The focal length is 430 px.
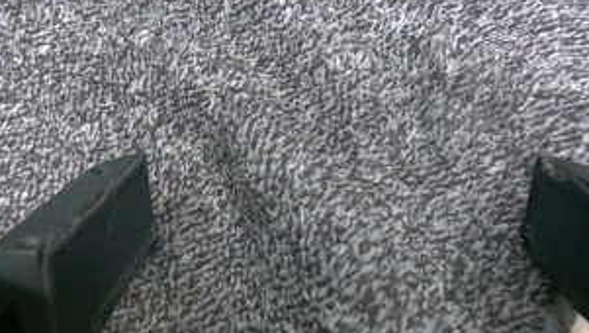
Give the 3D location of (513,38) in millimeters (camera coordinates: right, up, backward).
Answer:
(54, 32, -103)

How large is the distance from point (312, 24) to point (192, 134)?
40 millimetres

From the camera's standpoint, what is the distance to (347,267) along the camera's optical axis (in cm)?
8.5

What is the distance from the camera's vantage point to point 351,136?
0.311 ft

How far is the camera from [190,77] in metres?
0.10

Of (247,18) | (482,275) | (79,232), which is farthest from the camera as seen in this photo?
(247,18)

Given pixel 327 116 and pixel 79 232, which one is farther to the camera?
pixel 327 116

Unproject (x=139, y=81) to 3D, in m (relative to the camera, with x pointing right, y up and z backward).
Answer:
(-0.037, 0.020, -0.101)

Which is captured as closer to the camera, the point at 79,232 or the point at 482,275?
the point at 79,232

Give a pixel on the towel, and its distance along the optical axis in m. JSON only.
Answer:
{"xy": [306, 108], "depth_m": 0.097}

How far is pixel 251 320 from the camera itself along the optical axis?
8.3 cm

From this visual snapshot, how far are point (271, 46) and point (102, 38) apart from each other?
4.2 cm

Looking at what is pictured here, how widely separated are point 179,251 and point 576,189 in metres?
0.07

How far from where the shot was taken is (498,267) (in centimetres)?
8.5

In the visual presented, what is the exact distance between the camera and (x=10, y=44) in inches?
4.17

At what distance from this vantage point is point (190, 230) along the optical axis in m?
0.09

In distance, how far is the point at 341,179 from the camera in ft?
0.30

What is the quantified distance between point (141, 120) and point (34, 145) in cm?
2.5
